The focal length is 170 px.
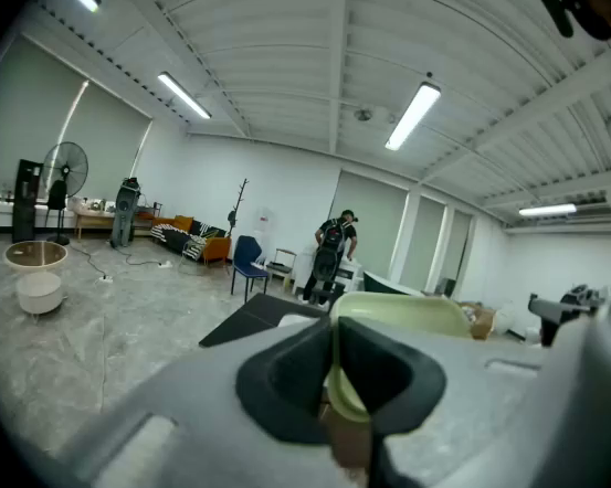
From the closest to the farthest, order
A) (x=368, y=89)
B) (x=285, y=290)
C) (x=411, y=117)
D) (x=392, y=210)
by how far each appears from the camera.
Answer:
(x=411, y=117) < (x=368, y=89) < (x=285, y=290) < (x=392, y=210)

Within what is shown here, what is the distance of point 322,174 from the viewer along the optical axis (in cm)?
327.2

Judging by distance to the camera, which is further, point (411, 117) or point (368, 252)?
point (368, 252)

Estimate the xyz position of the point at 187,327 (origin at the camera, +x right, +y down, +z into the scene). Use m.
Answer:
(-1.137, 0.792, 1.375)

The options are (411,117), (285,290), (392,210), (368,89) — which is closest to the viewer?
(411,117)

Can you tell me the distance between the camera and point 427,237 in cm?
313.8

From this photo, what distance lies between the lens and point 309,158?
327.4cm

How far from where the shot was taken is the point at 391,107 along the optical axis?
1.551 meters

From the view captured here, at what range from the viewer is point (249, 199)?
343.5 centimetres

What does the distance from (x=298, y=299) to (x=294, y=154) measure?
2891mm

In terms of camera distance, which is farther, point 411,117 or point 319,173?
point 319,173

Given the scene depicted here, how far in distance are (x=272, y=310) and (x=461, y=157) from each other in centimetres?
291.0

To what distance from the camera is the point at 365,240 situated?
3.319 metres

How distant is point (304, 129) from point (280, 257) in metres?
2.418

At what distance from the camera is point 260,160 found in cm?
337.8

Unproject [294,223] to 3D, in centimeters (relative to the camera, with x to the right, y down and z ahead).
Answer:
(-22.5, -41.2, 336.6)

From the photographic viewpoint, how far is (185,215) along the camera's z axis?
11.914ft

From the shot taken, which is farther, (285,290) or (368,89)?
(285,290)

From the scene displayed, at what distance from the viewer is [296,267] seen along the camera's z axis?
116.77 inches

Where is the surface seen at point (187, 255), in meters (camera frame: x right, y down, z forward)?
(-2.357, 0.247, 3.053)

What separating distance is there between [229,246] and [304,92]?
10.007ft

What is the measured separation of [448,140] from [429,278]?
2874 millimetres

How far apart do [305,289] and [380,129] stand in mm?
2762
